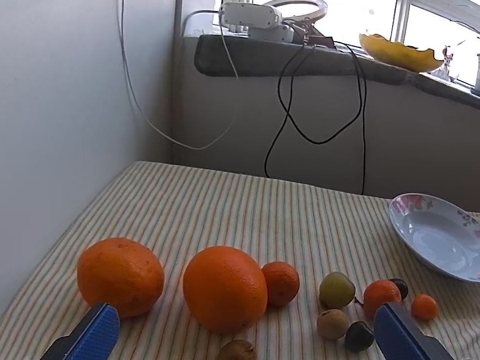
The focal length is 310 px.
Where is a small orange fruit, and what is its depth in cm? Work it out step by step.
Pixel: (281, 276)
Opposite edges: (278, 261), (286, 304)
Size in the image = sqrt((286 - 278)^2 + (304 - 261)^2) = 44 px
True size ≈ 3.9 cm
Distance from the camera = focal length * true size / size in the image = 310 * 3.9 / 44 = 27.5 cm
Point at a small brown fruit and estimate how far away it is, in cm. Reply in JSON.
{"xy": [237, 355], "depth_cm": 19.7}
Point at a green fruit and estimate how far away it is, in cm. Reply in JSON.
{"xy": [336, 290], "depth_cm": 25.4}
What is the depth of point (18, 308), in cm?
21.2
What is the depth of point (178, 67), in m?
0.556
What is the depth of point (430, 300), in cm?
24.9
